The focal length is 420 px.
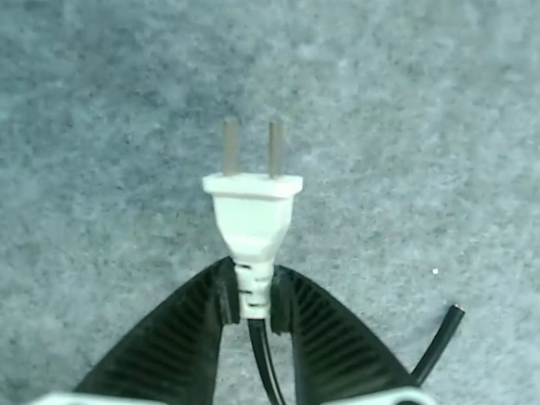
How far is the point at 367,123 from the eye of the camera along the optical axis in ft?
0.426

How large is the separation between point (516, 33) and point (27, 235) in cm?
16.7

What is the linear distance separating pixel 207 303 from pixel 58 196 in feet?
0.225

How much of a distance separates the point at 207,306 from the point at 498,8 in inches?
4.59

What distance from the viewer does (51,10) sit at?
12.2 cm

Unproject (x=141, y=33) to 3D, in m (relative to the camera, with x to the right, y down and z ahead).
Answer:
(-0.037, -0.049, 0.123)

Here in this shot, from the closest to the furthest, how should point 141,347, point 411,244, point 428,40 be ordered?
point 141,347
point 428,40
point 411,244

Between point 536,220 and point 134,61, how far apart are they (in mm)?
139

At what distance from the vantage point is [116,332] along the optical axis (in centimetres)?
15.6

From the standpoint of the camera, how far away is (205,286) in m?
0.112

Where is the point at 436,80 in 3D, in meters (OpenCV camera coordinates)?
(0.050, -0.037, 0.125)

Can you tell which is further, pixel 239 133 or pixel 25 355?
pixel 25 355

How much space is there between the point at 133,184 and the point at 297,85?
0.062 m

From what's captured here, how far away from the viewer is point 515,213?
0.453 feet

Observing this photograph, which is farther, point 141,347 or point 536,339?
point 536,339

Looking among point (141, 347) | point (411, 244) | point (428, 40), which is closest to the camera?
point (141, 347)

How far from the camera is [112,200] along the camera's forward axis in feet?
0.460

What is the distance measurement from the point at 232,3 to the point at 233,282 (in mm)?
79

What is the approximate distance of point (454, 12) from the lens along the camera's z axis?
0.119 metres

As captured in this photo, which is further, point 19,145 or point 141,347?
point 19,145

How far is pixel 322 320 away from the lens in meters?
0.100

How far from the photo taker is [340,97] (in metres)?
0.128

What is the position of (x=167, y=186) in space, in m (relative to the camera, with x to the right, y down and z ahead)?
(-0.033, -0.005, 0.138)
